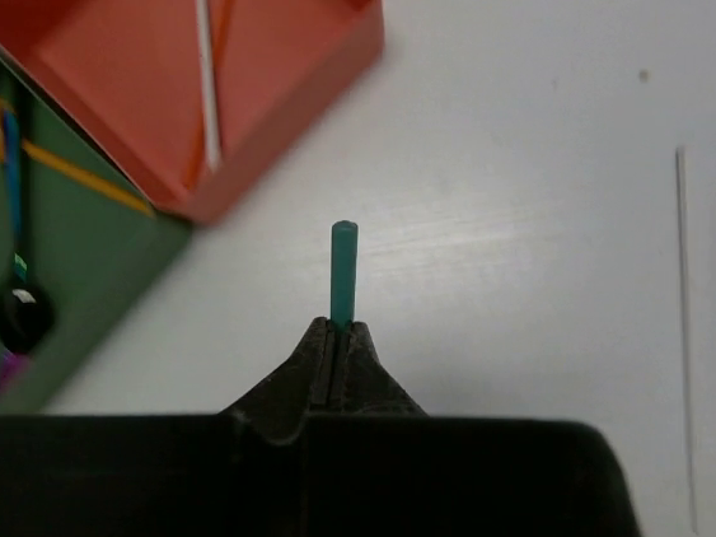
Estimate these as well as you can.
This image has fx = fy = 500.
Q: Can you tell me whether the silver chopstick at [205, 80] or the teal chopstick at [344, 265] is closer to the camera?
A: the teal chopstick
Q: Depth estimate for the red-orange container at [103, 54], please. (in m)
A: 0.361 meters
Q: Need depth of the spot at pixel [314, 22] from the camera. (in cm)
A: 34.3 centimeters
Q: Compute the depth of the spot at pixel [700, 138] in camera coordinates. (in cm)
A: 30.9 centimeters
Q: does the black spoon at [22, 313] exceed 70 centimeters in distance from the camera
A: no
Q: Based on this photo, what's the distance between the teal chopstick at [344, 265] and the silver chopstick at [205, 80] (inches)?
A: 10.4 inches
